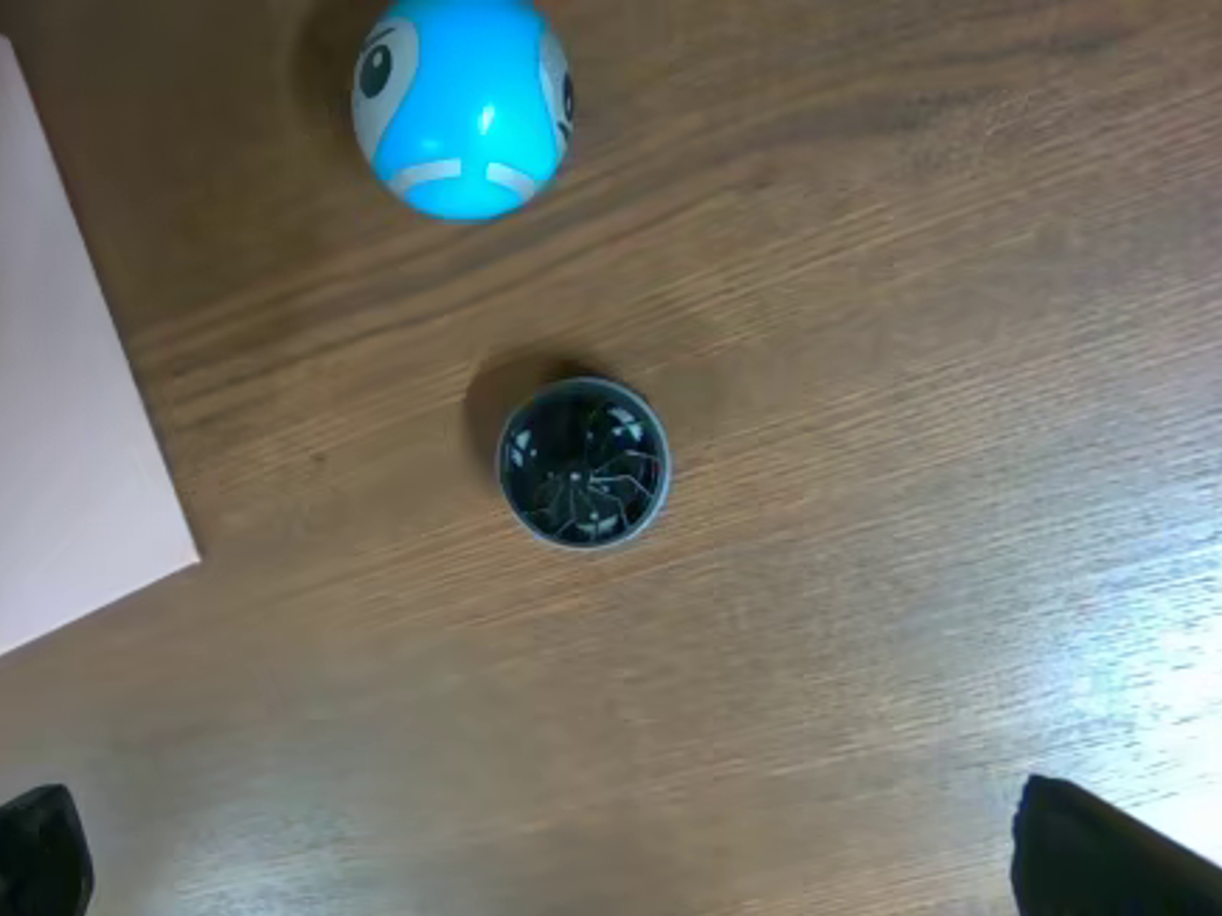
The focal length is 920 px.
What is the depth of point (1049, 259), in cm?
26.0
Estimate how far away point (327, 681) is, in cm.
32.9
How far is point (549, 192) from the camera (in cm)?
28.1
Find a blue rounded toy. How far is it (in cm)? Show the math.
Pixel: (462, 74)
Endpoints: (355, 110), (571, 110)
Size in pixels = 571 - 355 = 216 px
Real size ~ 5.6 cm
Depth = focal length * real size / size in pixels = 920 * 5.6 / 216 = 23.9 cm
